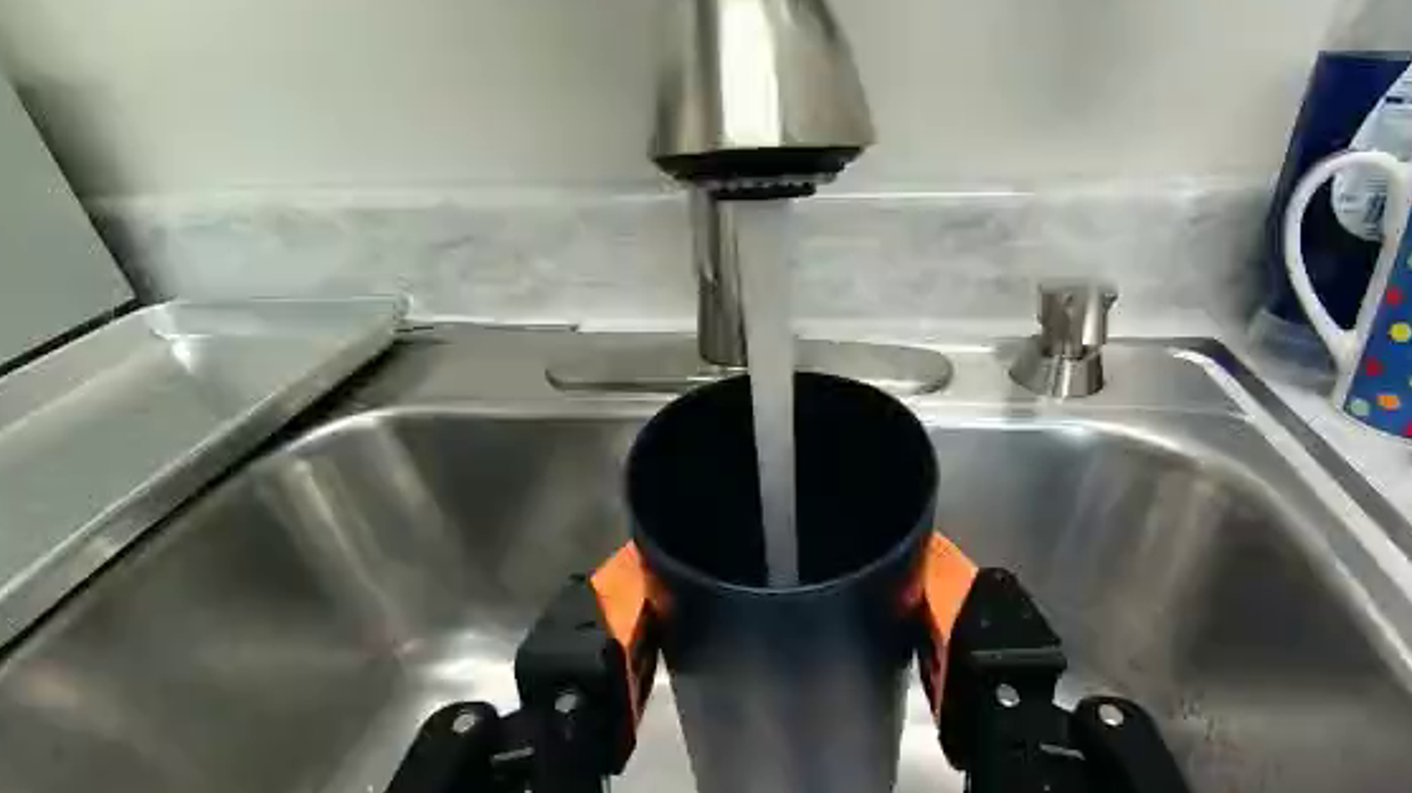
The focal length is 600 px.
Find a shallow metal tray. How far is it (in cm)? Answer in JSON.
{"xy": [178, 416], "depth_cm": 36.2}
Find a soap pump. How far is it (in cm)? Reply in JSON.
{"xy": [1068, 338], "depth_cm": 33.8}
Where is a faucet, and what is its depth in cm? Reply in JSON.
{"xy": [759, 64], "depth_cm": 11.8}
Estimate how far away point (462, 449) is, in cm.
37.2
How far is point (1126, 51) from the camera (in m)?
0.36
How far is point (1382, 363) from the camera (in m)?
0.30
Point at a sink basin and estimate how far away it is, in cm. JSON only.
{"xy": [452, 568], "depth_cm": 40.7}
